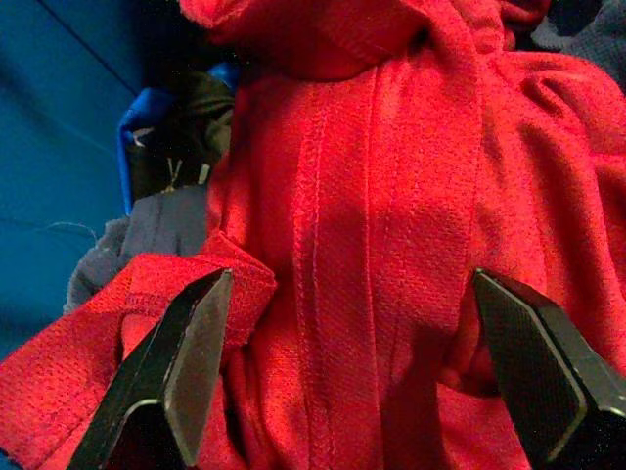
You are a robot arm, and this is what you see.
Depth of the red garment @ <391, 196> from the viewer?
Answer:
11.5cm
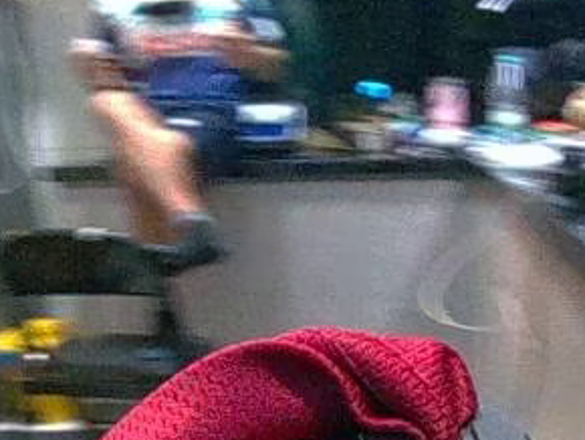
Depth of pixel <249, 396> from the viewer?
Answer:
9.8cm
